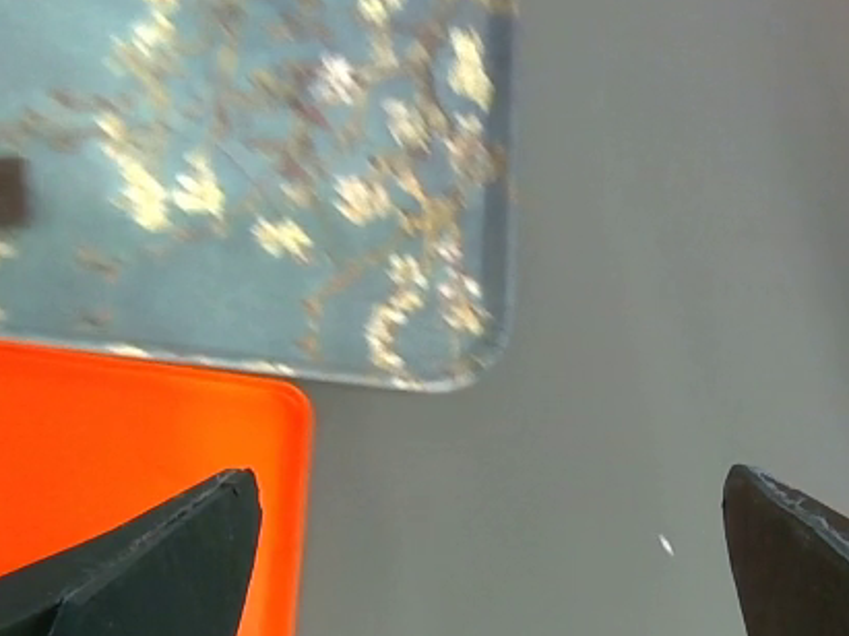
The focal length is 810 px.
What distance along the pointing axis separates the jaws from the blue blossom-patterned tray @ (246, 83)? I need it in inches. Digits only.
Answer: 10.6
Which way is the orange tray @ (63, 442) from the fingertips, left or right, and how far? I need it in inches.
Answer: left 6.6
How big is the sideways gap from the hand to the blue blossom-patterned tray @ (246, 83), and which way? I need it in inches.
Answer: left 4.5
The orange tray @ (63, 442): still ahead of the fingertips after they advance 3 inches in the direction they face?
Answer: yep
